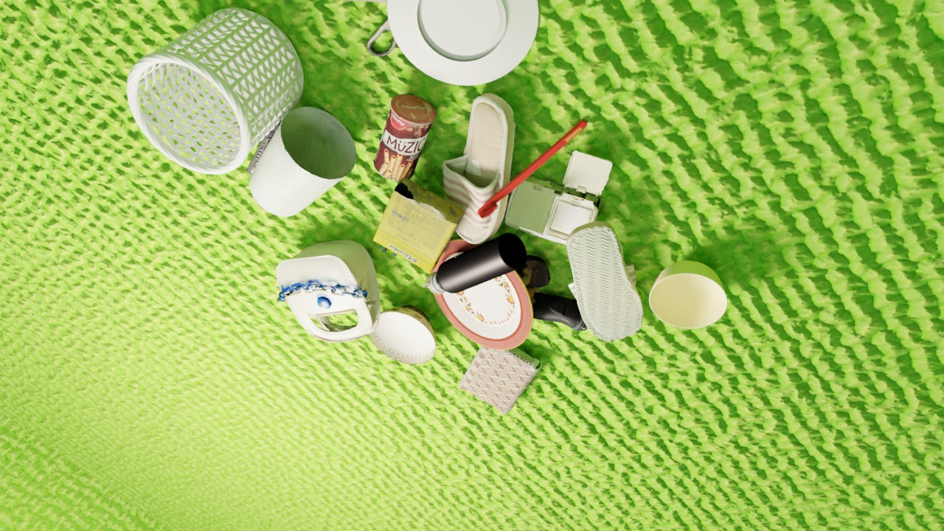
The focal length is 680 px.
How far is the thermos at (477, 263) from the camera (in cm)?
116.1
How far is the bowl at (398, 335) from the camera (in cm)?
136.2
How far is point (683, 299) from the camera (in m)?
1.062
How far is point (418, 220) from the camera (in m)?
1.117
